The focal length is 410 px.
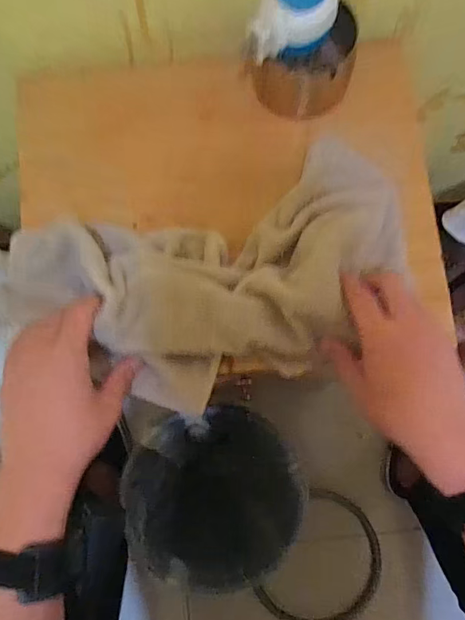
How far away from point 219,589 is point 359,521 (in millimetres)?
332

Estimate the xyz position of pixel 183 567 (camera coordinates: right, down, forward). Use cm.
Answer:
(-6.8, 35.7, 52.1)

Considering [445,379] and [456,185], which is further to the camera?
[456,185]

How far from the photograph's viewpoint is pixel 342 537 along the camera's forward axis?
0.719 metres

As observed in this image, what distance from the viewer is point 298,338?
0.348 meters

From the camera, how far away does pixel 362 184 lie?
397 mm

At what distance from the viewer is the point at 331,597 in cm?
68.6

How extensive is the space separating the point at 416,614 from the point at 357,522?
0.588ft

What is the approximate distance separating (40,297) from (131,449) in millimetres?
262

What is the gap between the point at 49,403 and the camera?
11.33 inches

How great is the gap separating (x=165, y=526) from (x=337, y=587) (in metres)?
0.391

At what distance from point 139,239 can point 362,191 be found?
20.9cm

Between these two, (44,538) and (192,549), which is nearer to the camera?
(44,538)

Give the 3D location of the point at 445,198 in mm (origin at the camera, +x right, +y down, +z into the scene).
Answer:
(376, -186, 764)

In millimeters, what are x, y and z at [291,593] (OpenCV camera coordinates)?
(110, 530, 691)

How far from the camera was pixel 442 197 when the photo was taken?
0.765 metres

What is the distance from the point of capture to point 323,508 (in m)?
0.739

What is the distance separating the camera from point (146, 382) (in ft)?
1.221

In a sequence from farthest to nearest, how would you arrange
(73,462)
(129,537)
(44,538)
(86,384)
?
(129,537) → (86,384) → (73,462) → (44,538)

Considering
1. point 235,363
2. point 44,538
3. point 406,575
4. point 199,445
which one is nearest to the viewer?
point 44,538

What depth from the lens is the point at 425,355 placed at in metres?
0.281

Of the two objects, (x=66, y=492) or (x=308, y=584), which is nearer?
(x=66, y=492)

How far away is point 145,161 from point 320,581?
2.437 feet
